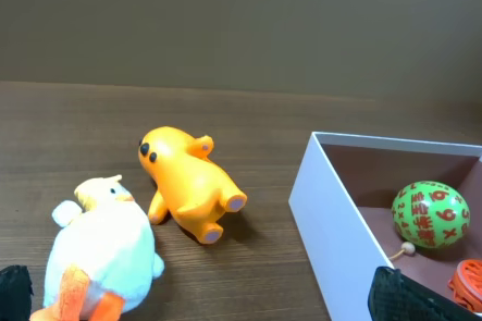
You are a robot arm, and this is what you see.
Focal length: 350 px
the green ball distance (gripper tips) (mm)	312
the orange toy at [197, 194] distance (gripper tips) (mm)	211
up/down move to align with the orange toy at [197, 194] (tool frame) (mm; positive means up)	-90
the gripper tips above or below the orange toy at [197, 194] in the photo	below
